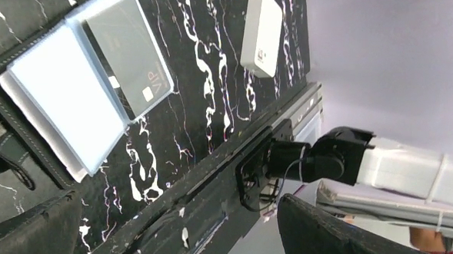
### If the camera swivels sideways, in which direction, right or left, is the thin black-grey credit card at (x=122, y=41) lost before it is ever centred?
Right.

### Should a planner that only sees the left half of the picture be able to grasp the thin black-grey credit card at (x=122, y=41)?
Yes.

